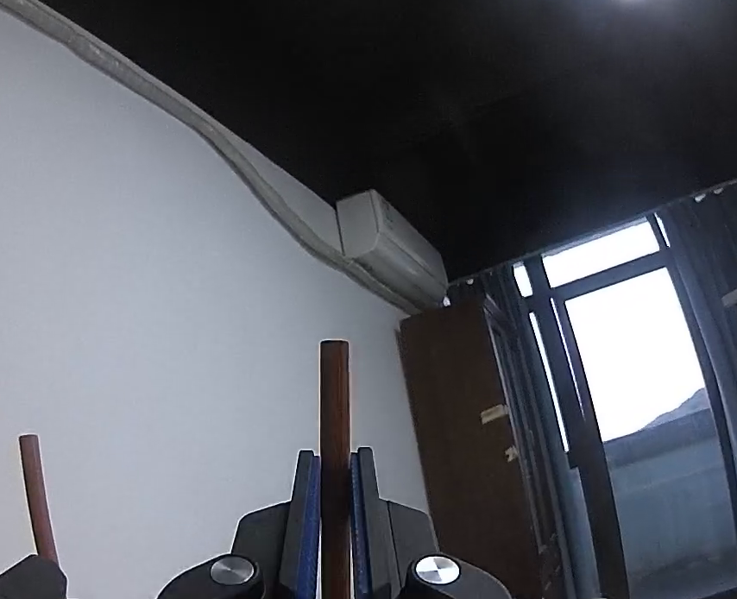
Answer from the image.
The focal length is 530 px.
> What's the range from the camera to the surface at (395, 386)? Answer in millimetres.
Approximately 2205 millimetres.
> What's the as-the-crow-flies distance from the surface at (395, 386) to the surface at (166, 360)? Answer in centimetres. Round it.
Approximately 126 centimetres.
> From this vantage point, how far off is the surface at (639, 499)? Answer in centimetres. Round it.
Approximately 258 centimetres.
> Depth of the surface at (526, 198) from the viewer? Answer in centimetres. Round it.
Approximately 267 centimetres.
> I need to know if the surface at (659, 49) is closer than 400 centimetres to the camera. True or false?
True.
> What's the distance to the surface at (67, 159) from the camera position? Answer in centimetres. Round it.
Approximately 102 centimetres.
